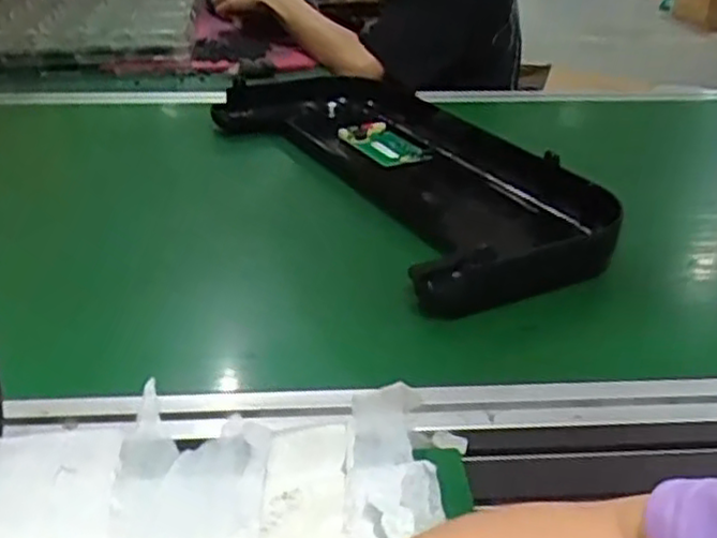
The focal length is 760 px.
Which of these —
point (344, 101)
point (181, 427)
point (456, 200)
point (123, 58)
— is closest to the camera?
point (181, 427)

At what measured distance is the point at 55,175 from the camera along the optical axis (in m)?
1.02

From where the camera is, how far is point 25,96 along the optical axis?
1.02m

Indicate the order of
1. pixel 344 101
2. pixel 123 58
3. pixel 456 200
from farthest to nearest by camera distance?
pixel 123 58 > pixel 344 101 > pixel 456 200

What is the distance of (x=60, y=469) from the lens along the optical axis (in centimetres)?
38.3

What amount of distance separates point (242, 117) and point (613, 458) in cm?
60.4

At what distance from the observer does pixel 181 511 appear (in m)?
0.38

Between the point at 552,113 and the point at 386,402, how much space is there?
698 millimetres

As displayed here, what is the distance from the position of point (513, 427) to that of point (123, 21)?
1.12 metres

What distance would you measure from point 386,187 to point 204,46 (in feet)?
1.76

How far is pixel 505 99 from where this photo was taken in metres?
0.99

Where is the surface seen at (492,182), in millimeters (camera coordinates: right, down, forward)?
(130, -84, 742)

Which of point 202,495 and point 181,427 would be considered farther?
point 181,427

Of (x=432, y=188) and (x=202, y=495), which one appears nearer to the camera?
(x=202, y=495)

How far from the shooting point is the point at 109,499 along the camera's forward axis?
0.38 m

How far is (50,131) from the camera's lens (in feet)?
3.27

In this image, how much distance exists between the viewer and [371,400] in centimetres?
43.3

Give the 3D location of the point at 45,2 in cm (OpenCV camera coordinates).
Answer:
(-56.2, -47.8, 136.4)

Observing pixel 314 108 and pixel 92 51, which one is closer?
pixel 314 108

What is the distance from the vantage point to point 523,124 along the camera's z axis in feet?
3.43

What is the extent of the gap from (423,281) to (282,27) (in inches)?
30.69

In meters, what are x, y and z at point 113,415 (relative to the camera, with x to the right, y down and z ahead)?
(-0.145, 0.086, 0.449)

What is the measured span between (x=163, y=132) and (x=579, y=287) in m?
0.56
